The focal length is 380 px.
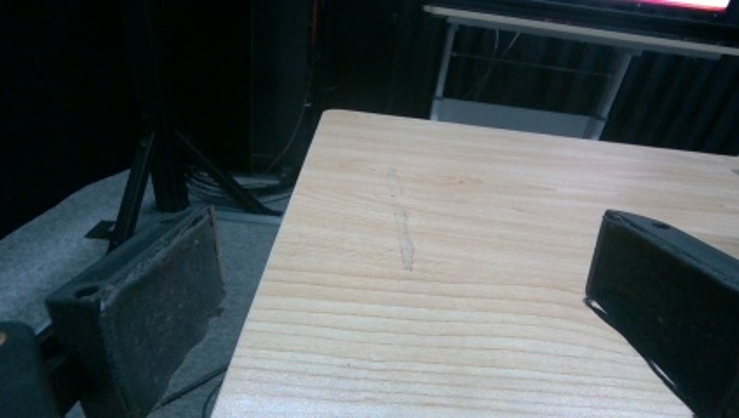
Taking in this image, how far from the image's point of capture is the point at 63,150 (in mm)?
1037

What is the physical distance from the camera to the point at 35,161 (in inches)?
38.33

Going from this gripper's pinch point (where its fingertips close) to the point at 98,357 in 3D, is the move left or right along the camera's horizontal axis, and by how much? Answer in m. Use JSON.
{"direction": "left", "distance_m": 0.050}

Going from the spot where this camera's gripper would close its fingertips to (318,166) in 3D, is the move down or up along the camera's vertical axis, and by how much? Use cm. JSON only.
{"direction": "up", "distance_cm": 4.6}

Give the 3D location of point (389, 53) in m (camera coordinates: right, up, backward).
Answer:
(0.072, 0.572, -1.382)

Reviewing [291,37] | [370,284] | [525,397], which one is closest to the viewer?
[525,397]

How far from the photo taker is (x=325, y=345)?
17.1 cm

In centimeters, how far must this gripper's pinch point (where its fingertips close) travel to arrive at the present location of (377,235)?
14.2

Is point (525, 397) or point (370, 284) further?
point (370, 284)

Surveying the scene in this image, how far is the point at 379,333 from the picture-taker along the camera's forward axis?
18.2cm

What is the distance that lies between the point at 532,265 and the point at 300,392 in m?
0.168

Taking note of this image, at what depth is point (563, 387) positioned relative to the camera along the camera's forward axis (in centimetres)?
16.5

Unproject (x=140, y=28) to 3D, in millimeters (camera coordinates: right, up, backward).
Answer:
(-472, 372, -771)

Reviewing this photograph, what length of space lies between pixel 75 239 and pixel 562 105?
1.703 m

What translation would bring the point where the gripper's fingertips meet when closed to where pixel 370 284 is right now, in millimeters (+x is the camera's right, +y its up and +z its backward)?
(-9, -35, -99)

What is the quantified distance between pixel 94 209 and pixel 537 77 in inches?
62.79

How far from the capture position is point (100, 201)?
119.9 centimetres

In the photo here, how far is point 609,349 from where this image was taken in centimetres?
18.8

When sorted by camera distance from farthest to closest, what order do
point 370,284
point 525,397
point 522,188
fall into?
point 522,188, point 370,284, point 525,397

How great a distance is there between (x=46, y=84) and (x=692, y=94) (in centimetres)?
214.7

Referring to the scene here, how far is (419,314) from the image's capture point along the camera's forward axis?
0.196m

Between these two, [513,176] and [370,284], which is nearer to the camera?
[370,284]

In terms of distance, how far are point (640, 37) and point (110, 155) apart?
5.005ft

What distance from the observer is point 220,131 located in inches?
54.15

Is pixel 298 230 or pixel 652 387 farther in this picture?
pixel 298 230

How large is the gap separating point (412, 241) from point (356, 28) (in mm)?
1272

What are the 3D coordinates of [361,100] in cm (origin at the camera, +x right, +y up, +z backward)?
(-3.1, 42.3, -146.6)
